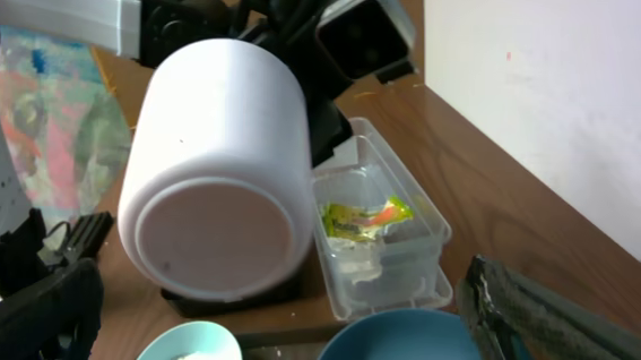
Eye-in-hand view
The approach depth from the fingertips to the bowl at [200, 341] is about 21 centimeters.
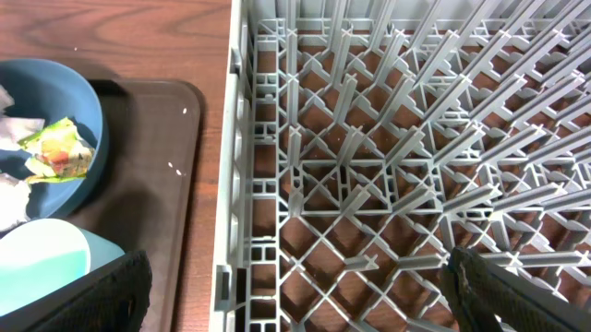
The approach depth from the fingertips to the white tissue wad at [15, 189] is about 18 centimeters.
